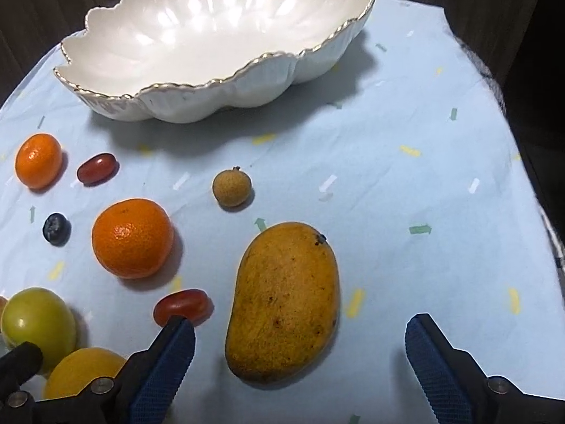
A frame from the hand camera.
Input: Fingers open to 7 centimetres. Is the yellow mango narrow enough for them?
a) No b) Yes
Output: b)
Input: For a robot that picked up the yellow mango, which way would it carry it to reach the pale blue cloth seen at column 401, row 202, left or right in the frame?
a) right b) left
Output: a)
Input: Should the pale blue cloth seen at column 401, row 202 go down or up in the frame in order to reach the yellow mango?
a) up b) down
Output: b)
